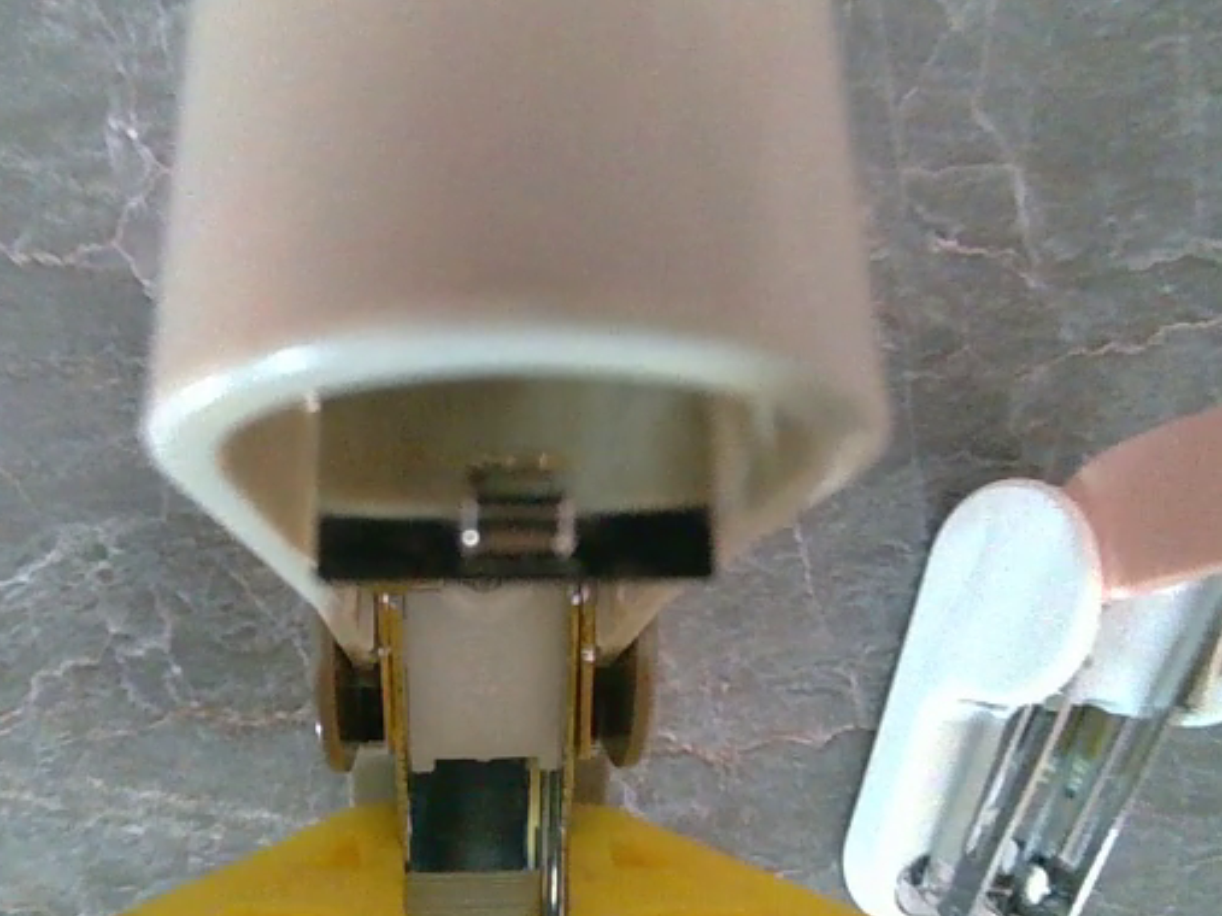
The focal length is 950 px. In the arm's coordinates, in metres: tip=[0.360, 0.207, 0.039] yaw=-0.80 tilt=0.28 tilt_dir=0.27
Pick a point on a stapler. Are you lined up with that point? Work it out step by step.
Stapler: pixel (509, 198)
Spot straight below the gripper: (498, 855)
Gap right in the picture ≈ -0.004 m
Gap up in the picture ≈ 0.060 m
Picture right, in the arm's axes = (cos(yaw), sin(yaw)) = (cos(-0.80), sin(-0.80)) = (0.697, -0.717)
Picture up, in the arm's axes = (-sin(yaw), cos(yaw)) = (0.717, 0.697)
Move = gap right × picture right + gap up × picture up = -0.004 × (0.697, -0.717) + 0.060 × (0.717, 0.697) = (0.040, 0.045) m
Target = tip + move = (0.360, 0.207) + (0.040, 0.045) = (0.400, 0.252) m
Length of the move = √(0.040² + 0.045²) = 0.060 m
Lined up (within 0.02 m)? 0.060 ≥ 0.02, so no
